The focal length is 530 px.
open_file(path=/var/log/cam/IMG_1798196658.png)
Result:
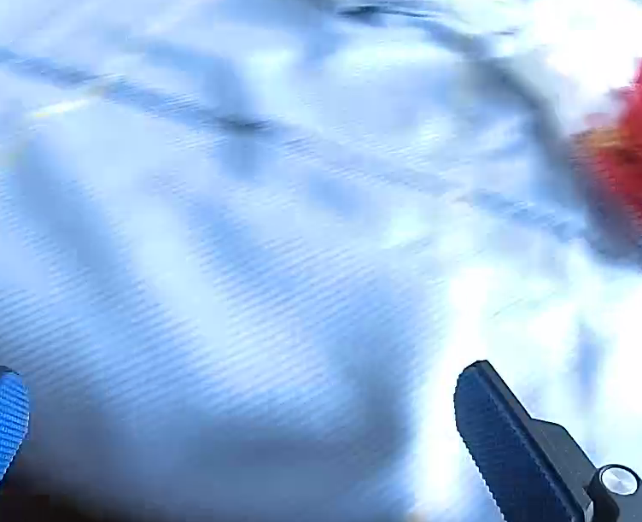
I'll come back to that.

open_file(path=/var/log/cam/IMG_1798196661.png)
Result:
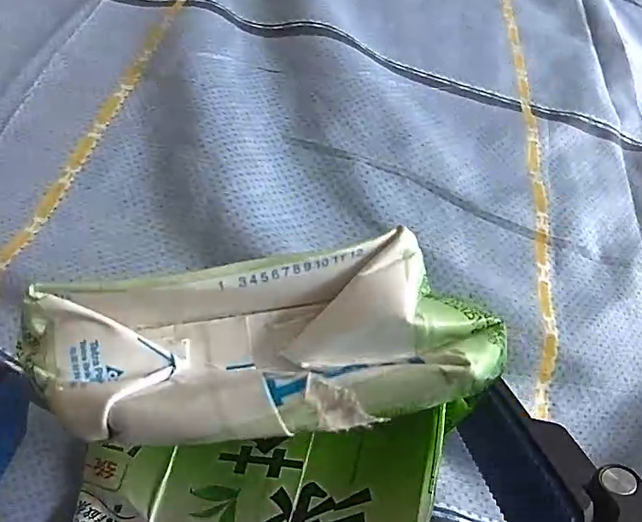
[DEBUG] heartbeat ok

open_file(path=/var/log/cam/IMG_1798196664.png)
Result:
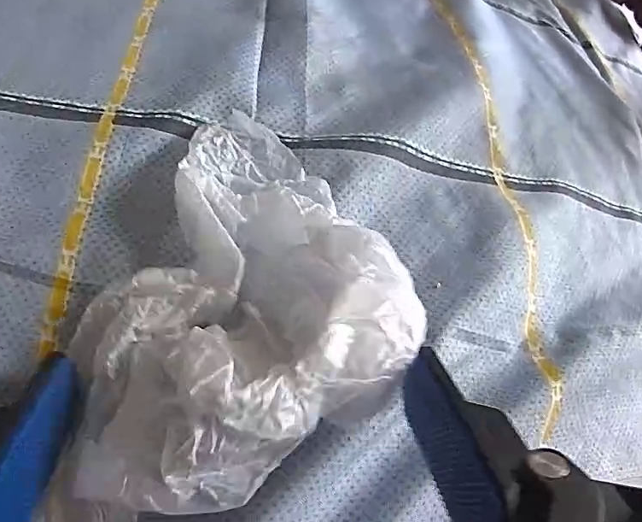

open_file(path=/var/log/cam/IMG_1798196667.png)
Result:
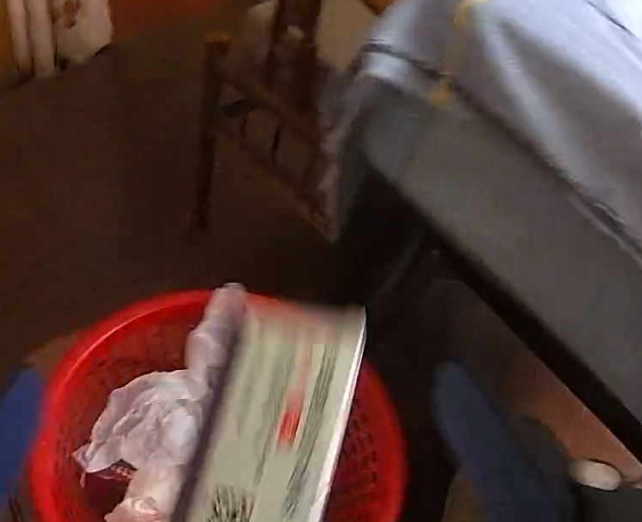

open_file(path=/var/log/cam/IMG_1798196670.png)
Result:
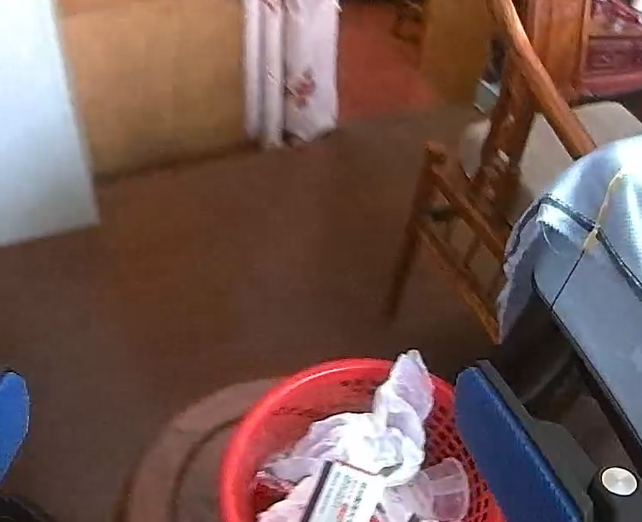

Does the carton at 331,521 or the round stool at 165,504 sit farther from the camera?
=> The round stool
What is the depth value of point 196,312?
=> Approximately 1124 mm
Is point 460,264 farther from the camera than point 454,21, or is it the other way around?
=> Point 454,21
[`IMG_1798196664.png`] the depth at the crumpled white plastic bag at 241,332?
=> Approximately 111 mm
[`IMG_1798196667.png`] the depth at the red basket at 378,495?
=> Approximately 285 mm
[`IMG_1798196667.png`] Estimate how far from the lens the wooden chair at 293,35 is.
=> Approximately 603 mm
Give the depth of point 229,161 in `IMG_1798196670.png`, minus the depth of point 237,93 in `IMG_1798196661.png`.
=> 1362 mm
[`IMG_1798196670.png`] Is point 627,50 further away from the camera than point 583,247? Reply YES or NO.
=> YES
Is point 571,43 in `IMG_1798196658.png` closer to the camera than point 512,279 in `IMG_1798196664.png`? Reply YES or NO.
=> NO
